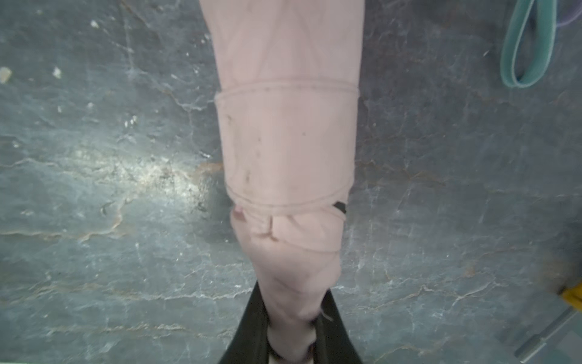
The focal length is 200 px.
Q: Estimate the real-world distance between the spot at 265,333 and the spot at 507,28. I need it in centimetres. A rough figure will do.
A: 20
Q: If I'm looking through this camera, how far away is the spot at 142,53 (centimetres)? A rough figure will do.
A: 9
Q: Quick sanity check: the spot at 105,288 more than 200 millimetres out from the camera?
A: Nope
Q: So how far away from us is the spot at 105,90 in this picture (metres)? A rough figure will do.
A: 0.09
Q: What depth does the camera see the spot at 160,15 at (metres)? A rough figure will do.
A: 0.09
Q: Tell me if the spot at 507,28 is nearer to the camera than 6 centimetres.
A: Nope
